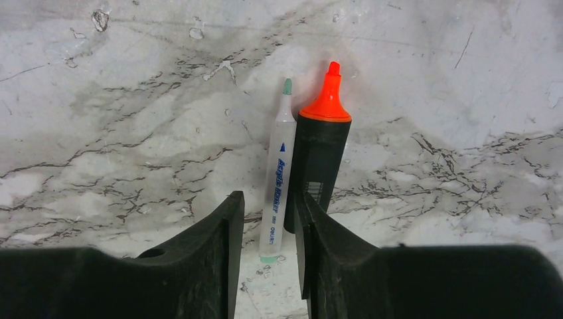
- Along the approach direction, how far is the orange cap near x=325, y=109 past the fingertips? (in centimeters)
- 2.8 cm.
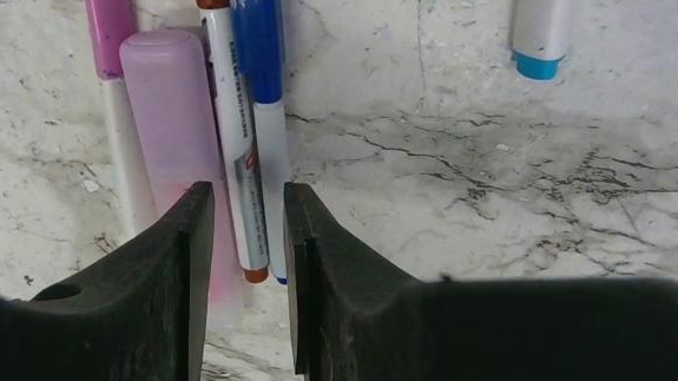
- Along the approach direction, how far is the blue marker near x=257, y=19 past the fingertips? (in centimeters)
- 2.7 cm.
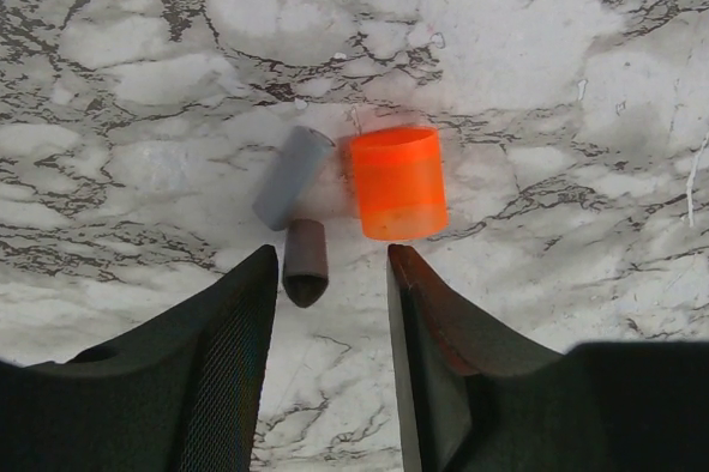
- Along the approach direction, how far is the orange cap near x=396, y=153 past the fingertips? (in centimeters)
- 2.1 cm.
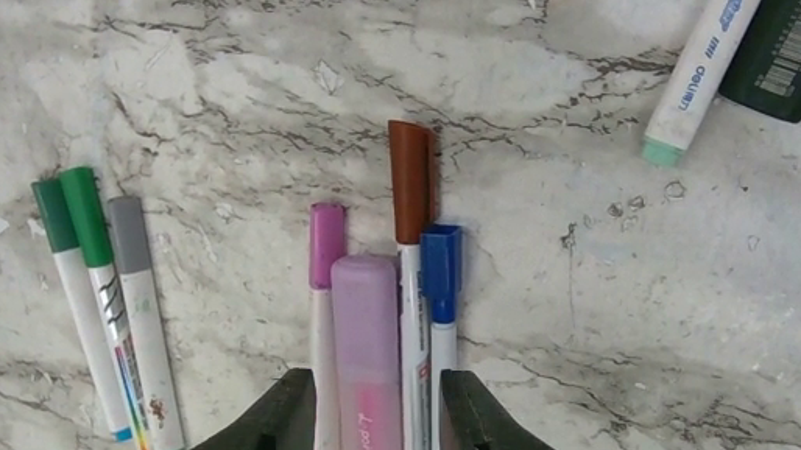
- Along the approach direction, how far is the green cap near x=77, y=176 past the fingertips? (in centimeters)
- 13.1 cm.
